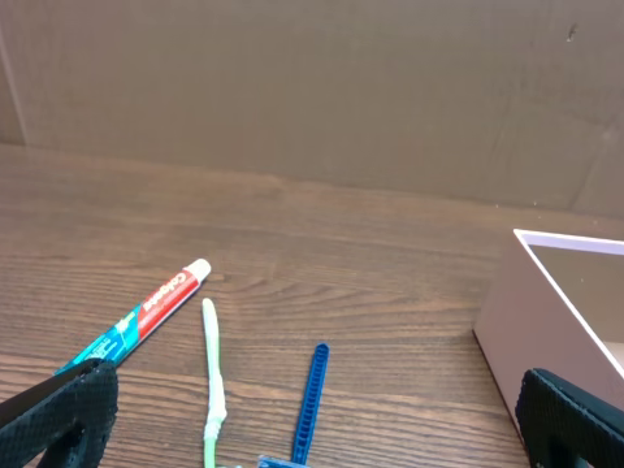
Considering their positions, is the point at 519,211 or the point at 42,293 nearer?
the point at 42,293

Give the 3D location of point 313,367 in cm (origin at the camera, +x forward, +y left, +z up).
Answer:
(30.6, -0.1, -9.7)

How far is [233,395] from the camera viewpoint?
0.288m

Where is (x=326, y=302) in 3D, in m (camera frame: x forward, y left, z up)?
(0.385, -0.014, -0.062)

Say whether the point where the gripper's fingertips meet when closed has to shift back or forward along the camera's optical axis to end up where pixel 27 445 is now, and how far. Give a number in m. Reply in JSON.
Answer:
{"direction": "back", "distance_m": 0.027}

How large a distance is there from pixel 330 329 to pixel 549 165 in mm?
435

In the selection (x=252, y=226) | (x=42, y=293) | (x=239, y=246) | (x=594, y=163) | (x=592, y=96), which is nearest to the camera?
(x=42, y=293)

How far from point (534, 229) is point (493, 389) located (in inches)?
12.45

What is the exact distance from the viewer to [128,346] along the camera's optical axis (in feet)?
0.987

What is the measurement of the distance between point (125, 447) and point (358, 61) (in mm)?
479

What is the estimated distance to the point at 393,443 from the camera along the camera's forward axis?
0.268 meters

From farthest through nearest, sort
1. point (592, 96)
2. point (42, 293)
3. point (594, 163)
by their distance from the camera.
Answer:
point (594, 163) → point (592, 96) → point (42, 293)

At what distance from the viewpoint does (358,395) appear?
0.980 ft

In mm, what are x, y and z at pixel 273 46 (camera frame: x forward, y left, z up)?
(530, 48, 236)

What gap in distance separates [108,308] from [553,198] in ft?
1.966

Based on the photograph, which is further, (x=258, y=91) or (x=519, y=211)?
(x=519, y=211)

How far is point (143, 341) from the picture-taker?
0.322 metres

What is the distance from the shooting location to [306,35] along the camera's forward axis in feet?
1.710

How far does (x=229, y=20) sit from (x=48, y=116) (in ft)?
0.980

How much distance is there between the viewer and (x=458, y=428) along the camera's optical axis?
284 millimetres

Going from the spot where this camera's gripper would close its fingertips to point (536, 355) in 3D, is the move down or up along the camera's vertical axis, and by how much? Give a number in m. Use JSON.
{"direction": "down", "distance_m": 0.045}

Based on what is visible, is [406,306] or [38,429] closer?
[38,429]

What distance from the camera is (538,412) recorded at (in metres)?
0.086

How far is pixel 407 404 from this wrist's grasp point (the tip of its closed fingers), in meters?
0.229

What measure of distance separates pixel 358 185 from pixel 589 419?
56.1 cm

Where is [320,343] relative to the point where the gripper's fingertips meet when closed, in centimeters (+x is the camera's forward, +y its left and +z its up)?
(24.3, -0.7, -5.4)

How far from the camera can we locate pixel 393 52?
526mm
